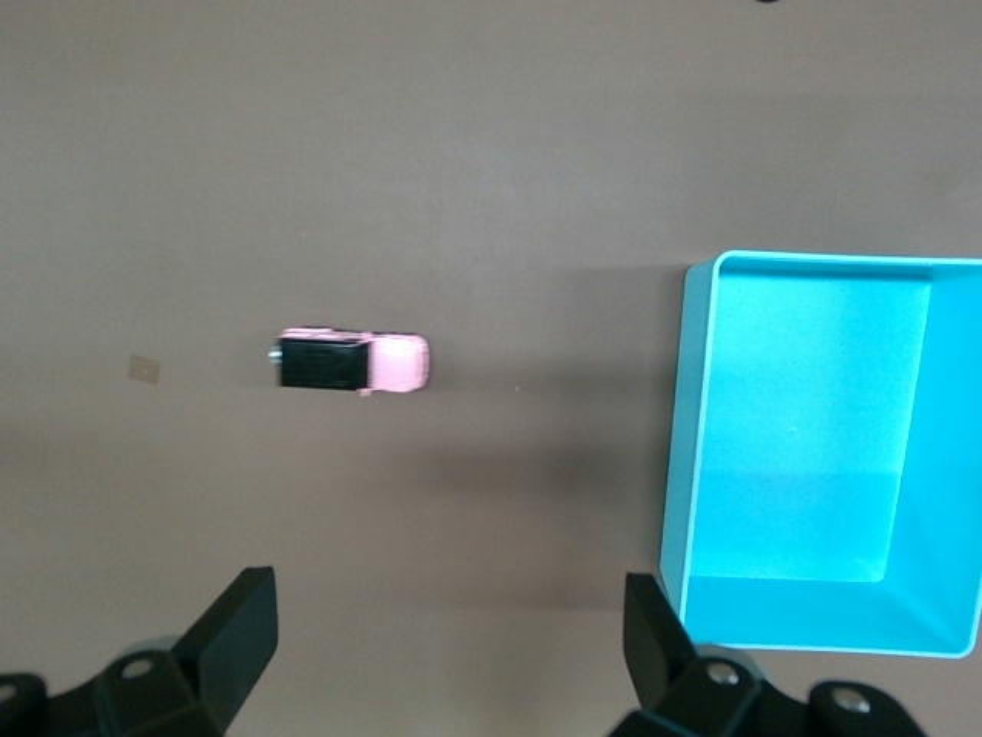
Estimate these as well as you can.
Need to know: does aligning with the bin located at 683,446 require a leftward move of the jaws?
no
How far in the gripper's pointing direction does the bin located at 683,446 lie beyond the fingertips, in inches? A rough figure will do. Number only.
13
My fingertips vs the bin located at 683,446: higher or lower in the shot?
lower
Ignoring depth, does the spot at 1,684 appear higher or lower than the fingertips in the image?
lower
